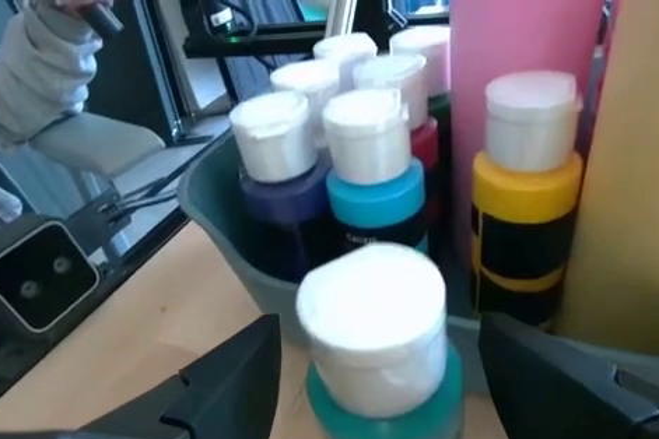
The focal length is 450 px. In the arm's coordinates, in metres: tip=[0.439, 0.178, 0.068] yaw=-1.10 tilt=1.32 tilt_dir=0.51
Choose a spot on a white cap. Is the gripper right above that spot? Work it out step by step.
White cap: pixel (372, 295)
Going straight down, the gripper lands at: (389, 329)
Error right in the picture ≈ -0.002 m
Error up in the picture ≈ -0.011 m, ignoring height (the point only appears above the landing spot because of the viewpoint)
Picture right, in the arm's axes = (cos(yaw), sin(yaw)) = (cos(-1.10), sin(-1.10)) = (0.454, -0.891)
Picture up, in the arm's axes = (-sin(yaw), cos(yaw)) = (0.891, 0.454)
Move = error right × picture right + error up × picture up = -0.002 × (0.454, -0.891) + (-0.011) × (0.891, 0.454) = (-0.011, -0.003) m
Target = tip + move = (0.439, 0.178) + (-0.011, -0.003) = (0.428, 0.175) m
Distance to move = √((-0.011)² + (-0.003)²) = 0.011 m
Lined up (within 0.02 m)? 0.011 < 0.02, so yes
